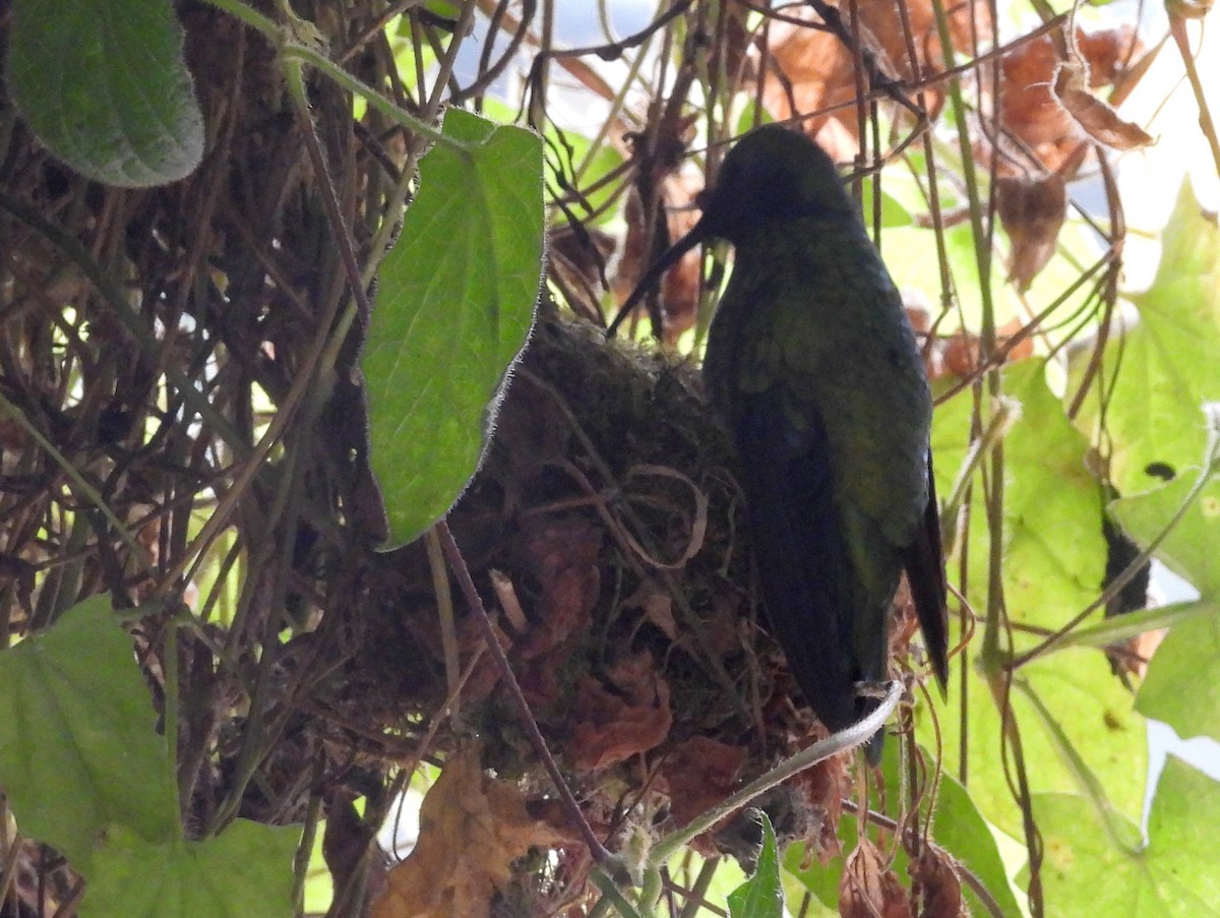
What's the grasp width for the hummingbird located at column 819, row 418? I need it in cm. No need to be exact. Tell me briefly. The physical width of the hummingbird located at column 819, row 418 comes out to 3 centimeters.
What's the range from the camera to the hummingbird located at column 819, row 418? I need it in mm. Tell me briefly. Along the camera's viewing axis, the hummingbird located at column 819, row 418 is 283 millimeters out.
